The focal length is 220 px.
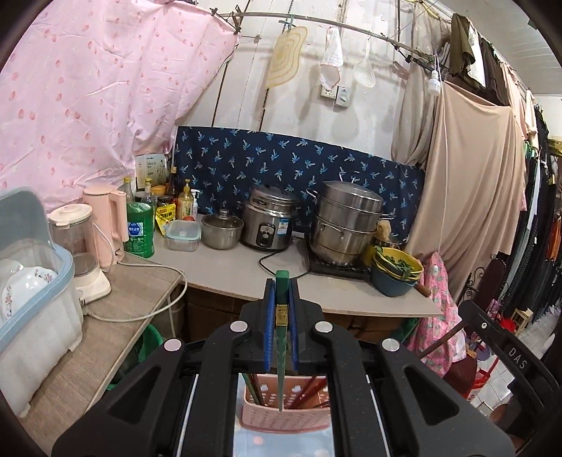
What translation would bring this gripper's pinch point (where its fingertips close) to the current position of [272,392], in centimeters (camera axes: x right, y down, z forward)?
(-1.7, 26.3, 17.7)

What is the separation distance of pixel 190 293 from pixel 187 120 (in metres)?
0.975

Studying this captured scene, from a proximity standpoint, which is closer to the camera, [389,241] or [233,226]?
[233,226]

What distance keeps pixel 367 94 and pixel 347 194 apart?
0.787 metres

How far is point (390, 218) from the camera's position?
108.9 cm

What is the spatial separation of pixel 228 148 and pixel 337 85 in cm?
72.5

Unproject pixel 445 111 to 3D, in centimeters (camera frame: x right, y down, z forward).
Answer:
(92.9, -65.8, 82.2)

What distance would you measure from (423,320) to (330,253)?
0.601 m

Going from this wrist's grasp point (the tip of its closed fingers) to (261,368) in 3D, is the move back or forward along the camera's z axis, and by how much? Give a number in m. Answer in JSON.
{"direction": "back", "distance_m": 0.066}

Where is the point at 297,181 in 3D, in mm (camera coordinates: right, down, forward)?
(84, -246, 1124)

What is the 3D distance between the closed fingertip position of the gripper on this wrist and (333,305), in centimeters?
63.3

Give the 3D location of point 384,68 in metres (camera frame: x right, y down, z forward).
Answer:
(0.657, -1.021, 0.985)

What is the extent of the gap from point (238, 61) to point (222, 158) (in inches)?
24.78

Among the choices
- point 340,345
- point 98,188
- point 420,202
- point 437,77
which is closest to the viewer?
point 340,345

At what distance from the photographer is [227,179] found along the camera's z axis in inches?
45.30

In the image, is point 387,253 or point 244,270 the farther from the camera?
point 387,253

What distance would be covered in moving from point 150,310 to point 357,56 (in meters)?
1.589

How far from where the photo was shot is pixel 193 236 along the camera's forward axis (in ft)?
2.655

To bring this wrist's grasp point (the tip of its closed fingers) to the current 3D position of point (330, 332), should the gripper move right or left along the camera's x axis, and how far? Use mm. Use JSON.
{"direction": "right", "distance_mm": 18}

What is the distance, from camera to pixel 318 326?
0.076m

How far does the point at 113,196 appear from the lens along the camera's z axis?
0.483 meters

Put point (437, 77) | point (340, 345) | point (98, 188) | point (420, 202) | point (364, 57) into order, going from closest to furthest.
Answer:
point (340, 345) < point (98, 188) < point (437, 77) < point (364, 57) < point (420, 202)

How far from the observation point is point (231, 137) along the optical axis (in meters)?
1.057

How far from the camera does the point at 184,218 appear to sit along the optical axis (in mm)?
976

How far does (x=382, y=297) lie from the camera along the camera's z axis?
0.783 metres

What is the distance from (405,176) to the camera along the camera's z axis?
1.064 m

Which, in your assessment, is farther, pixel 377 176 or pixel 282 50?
pixel 377 176
